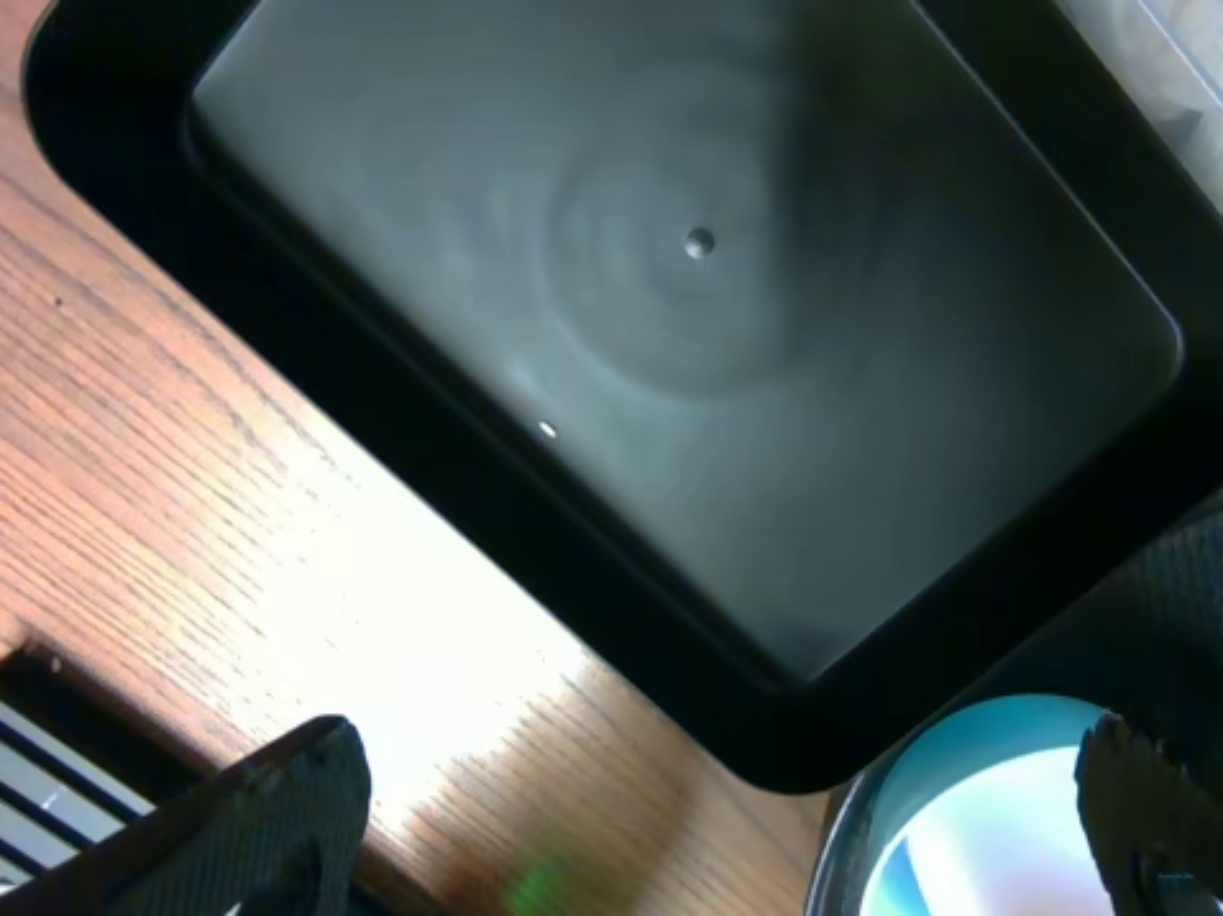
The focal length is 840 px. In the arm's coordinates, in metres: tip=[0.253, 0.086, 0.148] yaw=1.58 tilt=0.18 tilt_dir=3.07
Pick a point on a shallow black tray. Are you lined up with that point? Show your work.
Shallow black tray: at (796, 715)
Spot straight below the gripper: (715, 432)
Error right in the image ≈ 0.026 m
Error up in the image ≈ -0.089 m
Image right, in the arm's axes = (cos(yaw), sin(yaw)) = (cos(1.58), sin(1.58)) = (-0.009, 1.000)
Image up, in the arm's axes = (-sin(yaw), cos(yaw)) = (-1.000, -0.009)
Move = error right × image right + error up × image up = 0.026 × (-0.009, 1.000) + (-0.089) × (-1.000, -0.009) = (0.089, 0.027) m
Goal = tip + move = (0.253, 0.086) + (0.089, 0.027) = (0.342, 0.113) m
Length of the move = √(0.089² + 0.027²) = 0.093 m
Lined up (within 0.02 m)? 0.093 ≥ 0.02, so no
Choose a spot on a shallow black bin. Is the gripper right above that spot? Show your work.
Shallow black bin: at (756, 282)
Spot straight below the gripper: (715, 432)
Error right in the image ≈ 0.010 m
Error up in the image ≈ 0.044 m
Image right, in the arm's axes = (cos(yaw), sin(yaw)) = (cos(1.58), sin(1.58)) = (-0.009, 1.000)
Image up, in the arm's axes = (-sin(yaw), cos(yaw)) = (-1.000, -0.009)
Move = error right × image right + error up × image up = 0.010 × (-0.009, 1.000) + 0.044 × (-1.000, -0.009) = (-0.044, 0.010) m
Goal = tip + move = (0.253, 0.086) + (-0.044, 0.010) = (0.209, 0.096) m
Length of the move = √((-0.044)² + 0.010²) = 0.045 m
Lined up (within 0.02 m)? 0.045 ≥ 0.02, so no
